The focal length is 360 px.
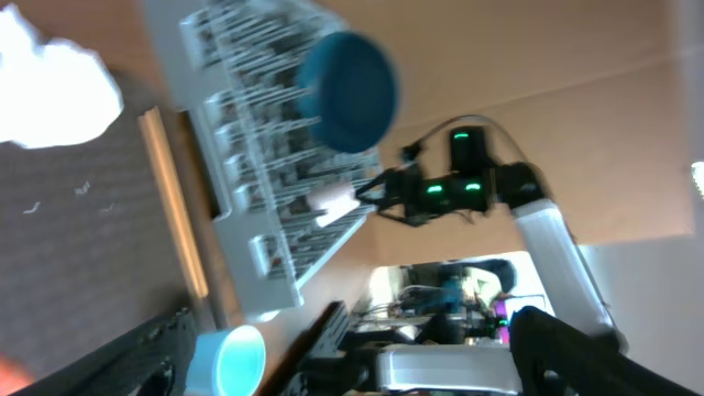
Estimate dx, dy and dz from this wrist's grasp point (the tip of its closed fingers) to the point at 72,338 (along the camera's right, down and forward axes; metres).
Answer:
(-0.252, 0.091, 0.221)

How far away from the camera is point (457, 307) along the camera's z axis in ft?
9.46

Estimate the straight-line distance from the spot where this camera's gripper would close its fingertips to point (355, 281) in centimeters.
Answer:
83.0

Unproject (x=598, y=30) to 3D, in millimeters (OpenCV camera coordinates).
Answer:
(553, -381, 800)

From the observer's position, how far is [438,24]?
0.91 m

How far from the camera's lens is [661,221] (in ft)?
2.79

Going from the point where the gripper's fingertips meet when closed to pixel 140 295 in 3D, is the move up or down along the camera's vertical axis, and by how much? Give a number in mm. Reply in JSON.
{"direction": "down", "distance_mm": 70}

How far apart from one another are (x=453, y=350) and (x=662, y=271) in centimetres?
313.5

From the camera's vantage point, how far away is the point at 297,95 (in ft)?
2.09

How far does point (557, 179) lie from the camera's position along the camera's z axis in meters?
0.91

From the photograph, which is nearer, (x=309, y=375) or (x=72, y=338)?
(x=72, y=338)

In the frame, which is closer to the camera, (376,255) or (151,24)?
(151,24)

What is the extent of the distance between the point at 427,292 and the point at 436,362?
2.81 metres

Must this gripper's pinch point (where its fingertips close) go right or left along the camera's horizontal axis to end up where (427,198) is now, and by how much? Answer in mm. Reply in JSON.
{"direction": "right", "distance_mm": 115}

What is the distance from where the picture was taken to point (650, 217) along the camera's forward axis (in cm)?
85.6

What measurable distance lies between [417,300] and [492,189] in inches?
112.13

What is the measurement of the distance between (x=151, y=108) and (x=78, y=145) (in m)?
0.10

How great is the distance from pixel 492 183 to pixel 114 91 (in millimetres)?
493

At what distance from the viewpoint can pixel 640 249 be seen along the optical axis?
272.1 centimetres

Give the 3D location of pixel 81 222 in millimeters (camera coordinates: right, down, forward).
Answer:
(-261, 23, 339)

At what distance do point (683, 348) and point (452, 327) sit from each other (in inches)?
82.98

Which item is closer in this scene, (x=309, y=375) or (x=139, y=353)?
(x=139, y=353)

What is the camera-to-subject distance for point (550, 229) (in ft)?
1.60

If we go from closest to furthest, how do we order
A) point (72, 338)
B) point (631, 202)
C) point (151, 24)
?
point (72, 338), point (151, 24), point (631, 202)

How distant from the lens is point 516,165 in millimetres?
523

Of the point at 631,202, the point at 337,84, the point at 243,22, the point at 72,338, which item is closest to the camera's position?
the point at 72,338

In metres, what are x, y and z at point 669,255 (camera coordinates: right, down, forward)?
(2.385, 0.434, 2.679)
